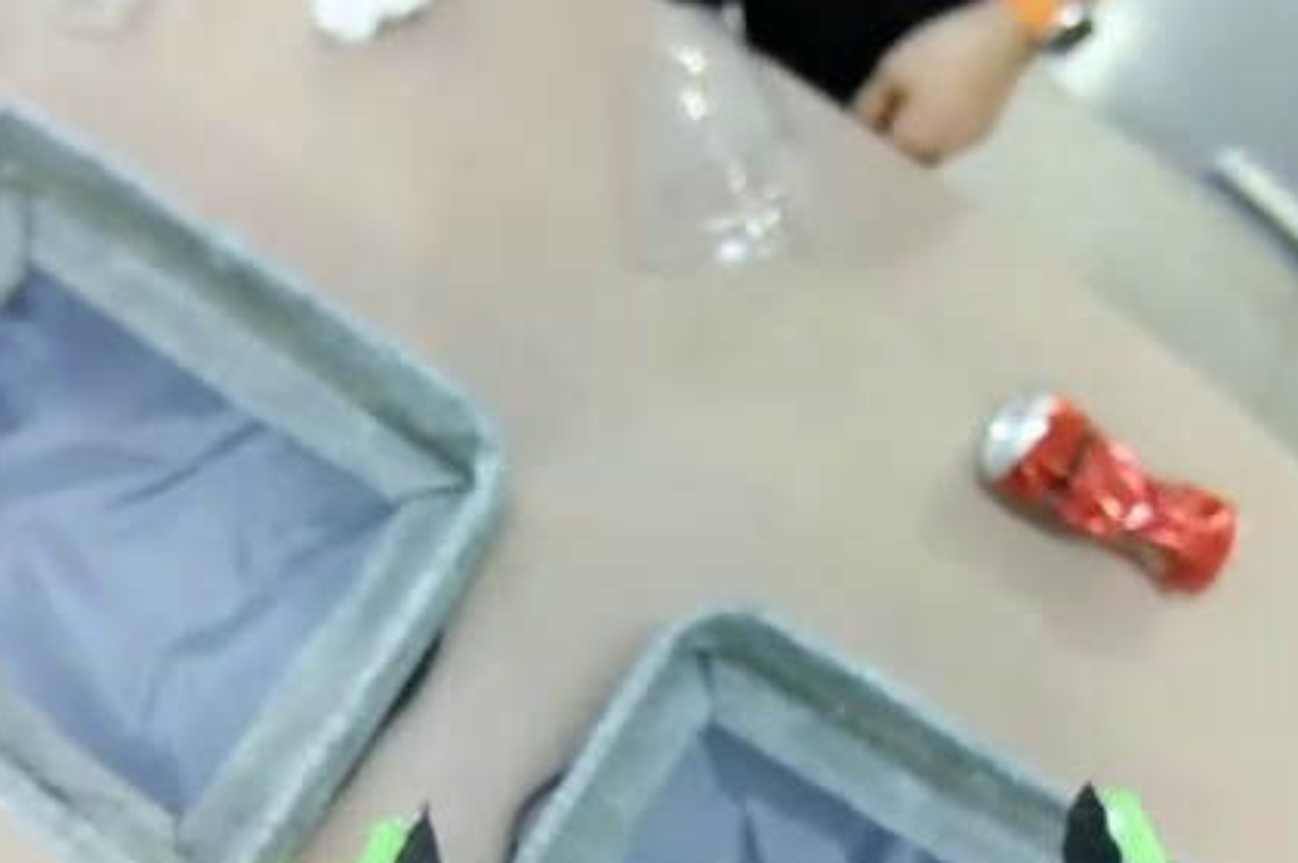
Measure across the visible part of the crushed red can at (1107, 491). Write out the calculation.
Real size ~ 4.3 cm
Endpoints: (1082, 533), (1131, 454)
Size in the image = sqrt((1131 - 1082)**2 + (533 - 454)**2) = 93 px
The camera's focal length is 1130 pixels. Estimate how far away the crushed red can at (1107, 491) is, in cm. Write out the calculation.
Depth = focal length * real size / size in the image = 1130 * 4.3 / 93 = 52.2 cm
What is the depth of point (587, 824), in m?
0.437
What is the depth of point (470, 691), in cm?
45.4
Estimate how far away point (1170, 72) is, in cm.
192.5
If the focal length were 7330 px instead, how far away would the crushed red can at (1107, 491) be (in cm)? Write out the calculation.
Depth = focal length * real size / size in the image = 7330 * 4.3 / 93 = 338.9 cm
